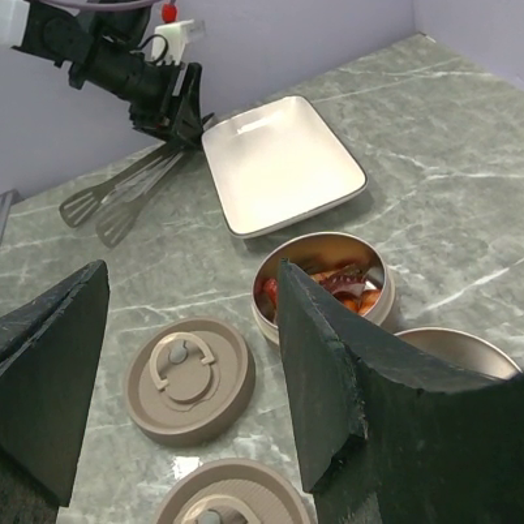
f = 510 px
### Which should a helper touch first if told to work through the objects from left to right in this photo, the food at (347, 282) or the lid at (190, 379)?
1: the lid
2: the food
1

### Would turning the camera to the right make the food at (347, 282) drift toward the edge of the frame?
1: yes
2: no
2

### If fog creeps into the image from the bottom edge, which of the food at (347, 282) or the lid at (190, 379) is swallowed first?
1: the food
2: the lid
2

